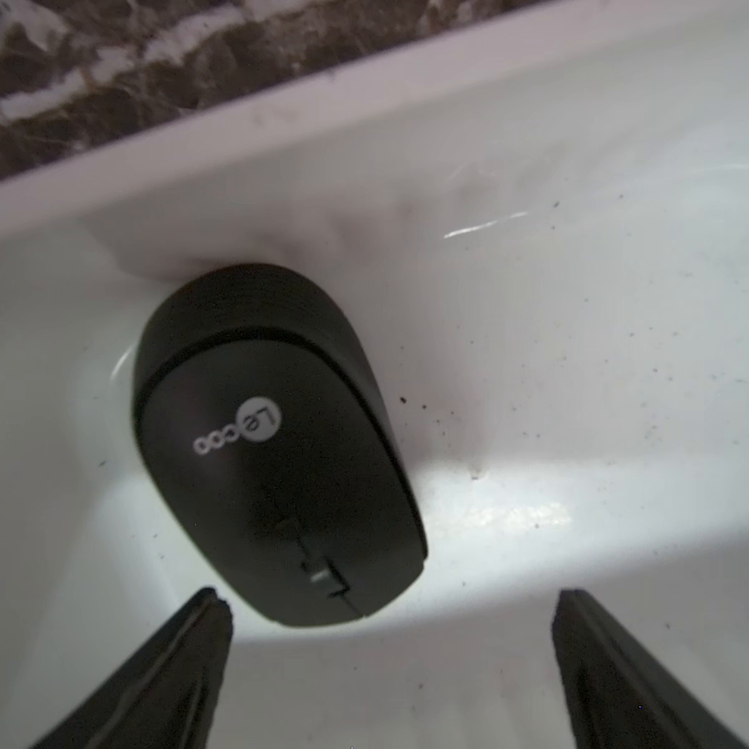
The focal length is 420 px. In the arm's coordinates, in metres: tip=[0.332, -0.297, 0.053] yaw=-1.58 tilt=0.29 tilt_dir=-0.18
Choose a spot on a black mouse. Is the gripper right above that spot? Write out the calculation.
Black mouse: at (271, 448)
Going straight down, the gripper lands at: (389, 576)
Gap right in the image ≈ -0.026 m
Gap up in the image ≈ 0.035 m
Image right, in the arm's axes = (cos(yaw), sin(yaw)) = (cos(-1.58), sin(-1.58)) = (-0.009, -1.000)
Image up, in the arm's axes = (-sin(yaw), cos(yaw)) = (1.000, -0.009)
Move = gap right * image right + gap up * image up = -0.026 * (-0.009, -1.000) + 0.035 * (1.000, -0.009) = (0.035, 0.026) m
Target = tip + move = (0.332, -0.297) + (0.035, 0.026) = (0.367, -0.271) m
Length of the move = sqrt(0.035^2 + 0.026^2) = 0.044 m
Lined up (within 0.02 m)? 0.044 >= 0.02, so no
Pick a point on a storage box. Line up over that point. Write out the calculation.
Storage box: at (648, 161)
Going straight down, the gripper lands at: (389, 576)
Gap right in the image ≈ 0.068 m
Gap up in the image ≈ 0.097 m
Image right, in the arm's axes = (cos(yaw), sin(yaw)) = (cos(-1.58), sin(-1.58)) = (-0.009, -1.000)
Image up, in the arm's axes = (-sin(yaw), cos(yaw)) = (1.000, -0.009)
Move = gap right * image right + gap up * image up = 0.068 * (-0.009, -1.000) + 0.097 * (1.000, -0.009) = (0.096, -0.069) m
Target = tip + move = (0.332, -0.297) + (0.096, -0.069) = (0.428, -0.366) m
Length of the move = sqrt(0.096^2 + (-0.069)^2) = 0.118 m
Already lined up (within 0.02 m)? 0.118 >= 0.02, so no
